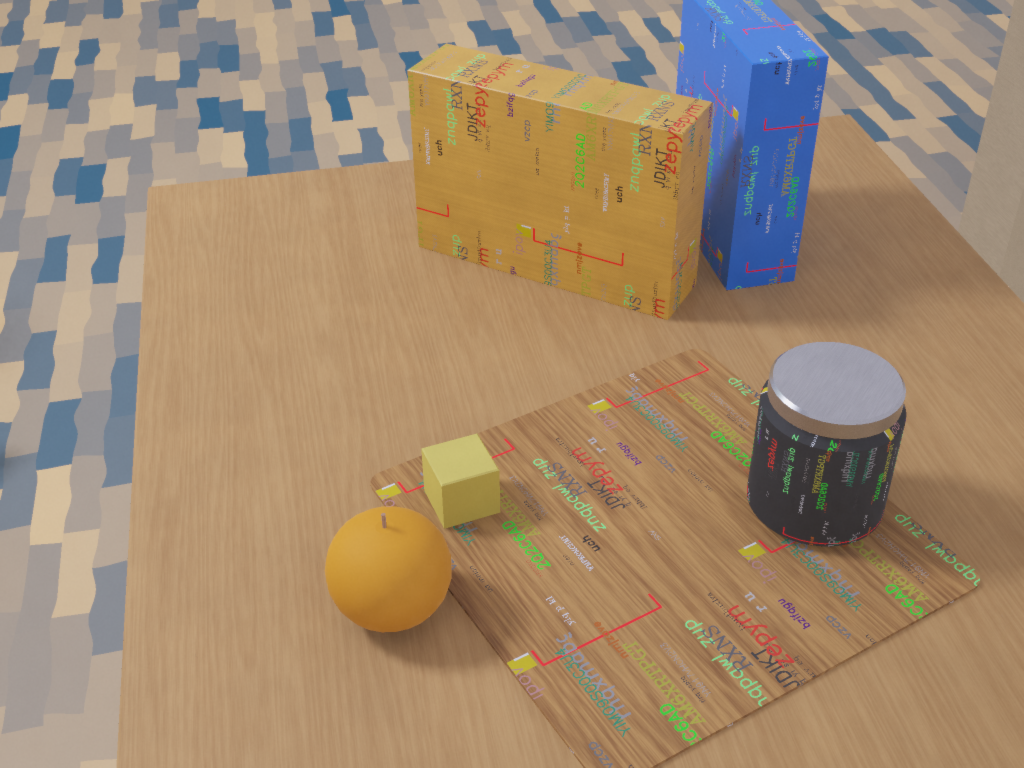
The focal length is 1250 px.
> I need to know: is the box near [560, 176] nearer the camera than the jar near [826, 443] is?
no
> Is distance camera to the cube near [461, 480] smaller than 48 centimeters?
no
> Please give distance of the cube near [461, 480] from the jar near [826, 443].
22.8 centimeters
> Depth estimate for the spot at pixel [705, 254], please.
107.8 centimeters
